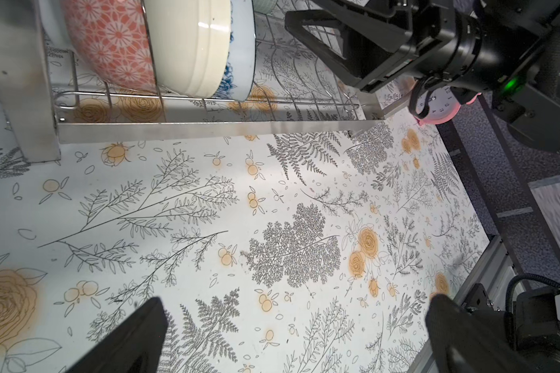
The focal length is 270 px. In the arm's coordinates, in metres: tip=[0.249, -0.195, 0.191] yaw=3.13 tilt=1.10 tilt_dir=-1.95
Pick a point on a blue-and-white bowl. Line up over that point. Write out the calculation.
Blue-and-white bowl: pixel (235, 85)
Spot straight below the gripper: (171, 312)
Gap right in the picture ≈ -0.004 m
Gap up in the picture ≈ 0.156 m
Picture right, in the arm's axes = (cos(yaw), sin(yaw)) = (cos(3.13), sin(3.13)) = (-1.000, 0.012)
Picture up, in the arm's axes = (-sin(yaw), cos(yaw)) = (-0.012, -1.000)
Move = gap right * picture right + gap up * picture up = -0.004 * (-1.000, 0.012) + 0.156 * (-0.012, -1.000) = (0.002, -0.156) m
New position = tip + move = (0.249, -0.195) + (0.002, -0.156) = (0.251, -0.351) m
Distance to move = sqrt(0.002^2 + (-0.156)^2) = 0.156 m
Lined up before the move (within 0.02 m)? 0.156 >= 0.02, so no
